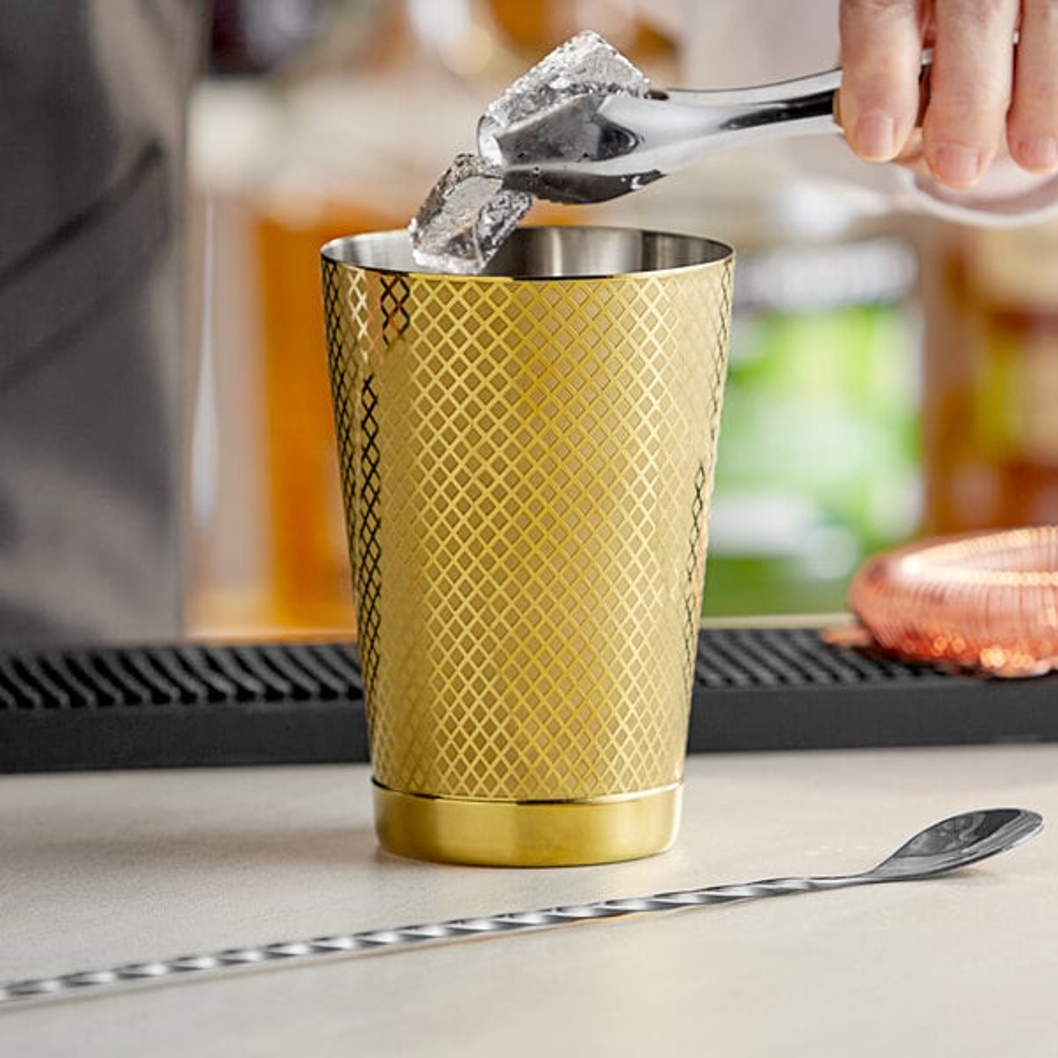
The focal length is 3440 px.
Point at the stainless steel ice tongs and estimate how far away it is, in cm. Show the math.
Pixel: (651, 133)
Opposite edges: (482, 154), (926, 80)
Size in the image = √((926 - 482)² + (154 - 80)²) = 450 px
Physical size ≈ 9.8 cm
Distance from the camera = focal length · physical size / size in the image = 3440 · 9.8 / 450 = 74.9 cm
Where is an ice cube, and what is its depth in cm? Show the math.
Pixel: (561, 85)
Opposite edges: (480, 126), (623, 55)
Size in the image = √((623 - 480)² + (126 - 55)²) = 160 px
Physical size ≈ 3.4 cm
Distance from the camera = focal length · physical size / size in the image = 3440 · 3.4 / 160 = 73.1 cm
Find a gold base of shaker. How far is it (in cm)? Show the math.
Pixel: (526, 827)
Opposite edges: (378, 827), (678, 827)
Size in the image = 678 - 378 = 300 px
Physical size ≈ 6.4 cm
Distance from the camera = focal length · physical size / size in the image = 3440 · 6.4 / 300 = 73.4 cm
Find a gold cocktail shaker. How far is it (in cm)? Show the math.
Pixel: (529, 529)
Opposite edges: (524, 863), (535, 228)
Size in the image = √((535 - 524)² + (863 - 228)²) = 635 px
Physical size ≈ 13.4 cm
Distance from the camera = focal length · physical size / size in the image = 3440 · 13.4 / 635 = 72.6 cm
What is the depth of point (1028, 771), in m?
0.815
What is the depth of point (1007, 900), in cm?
71.7
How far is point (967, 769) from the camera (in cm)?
81.8
